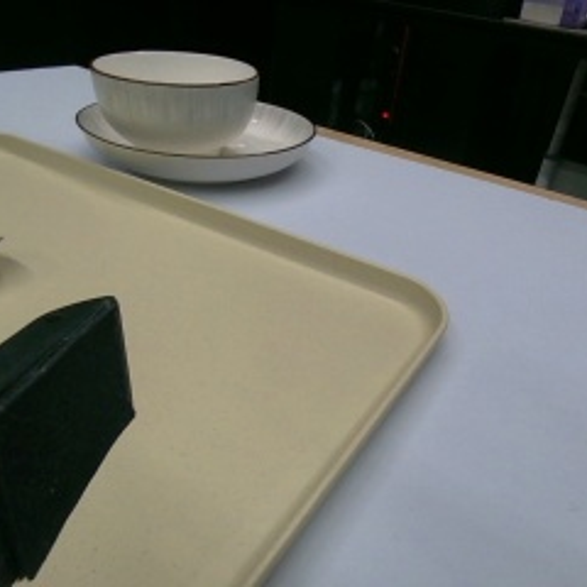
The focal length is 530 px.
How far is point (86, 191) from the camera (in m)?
0.337
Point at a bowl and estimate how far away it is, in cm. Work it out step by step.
Position in the image: (177, 96)
Opposite edges: (99, 102), (255, 102)
Span in the image = 255 − 99 = 156 px
Real span ≈ 10.3 cm
Distance = focal length × real span / span in the image = 530 × 10.3 / 156 = 35.0 cm
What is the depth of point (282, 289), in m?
0.264
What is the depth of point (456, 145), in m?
1.721
